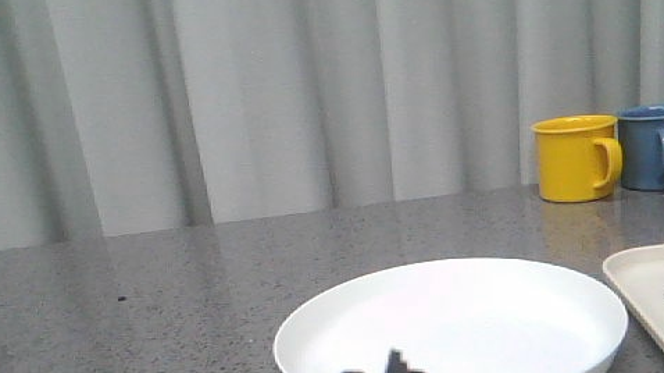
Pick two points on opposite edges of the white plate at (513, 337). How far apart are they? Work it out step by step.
Actual size: about 17.3 cm
Opposite edges: (274, 345), (617, 345)
Apparent size = 617 - 274 = 343 px
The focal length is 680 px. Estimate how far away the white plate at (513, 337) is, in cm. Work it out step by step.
Distance = focal length * actual size / apparent size = 680 * 17.3 / 343 = 34.3 cm
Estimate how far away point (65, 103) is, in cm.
68.9
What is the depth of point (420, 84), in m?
0.678
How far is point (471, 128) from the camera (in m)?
0.705
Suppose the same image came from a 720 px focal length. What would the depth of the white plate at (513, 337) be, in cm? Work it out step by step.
Distance = focal length * actual size / apparent size = 720 * 17.3 / 343 = 36.3 cm
